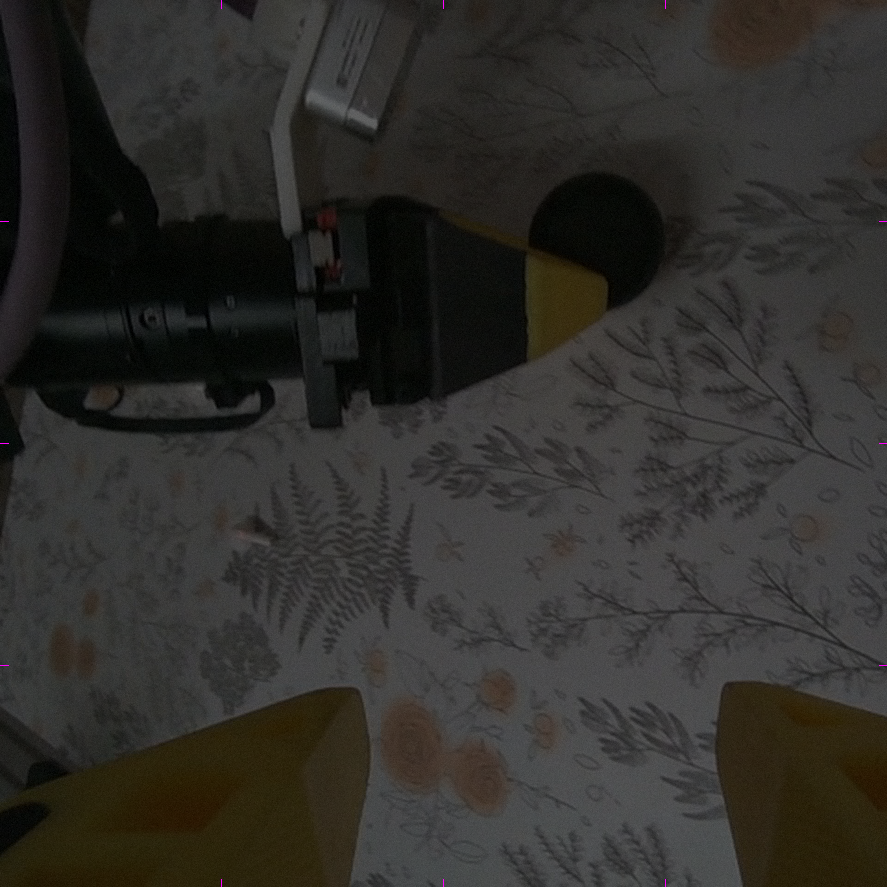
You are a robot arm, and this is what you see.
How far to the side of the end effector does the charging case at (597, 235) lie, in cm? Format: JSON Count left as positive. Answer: {"left_cm": -2.3}
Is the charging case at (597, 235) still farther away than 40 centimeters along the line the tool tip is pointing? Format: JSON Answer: {"value": false}
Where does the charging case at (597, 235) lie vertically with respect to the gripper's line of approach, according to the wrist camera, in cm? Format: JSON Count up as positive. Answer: {"up_cm": 3.0}
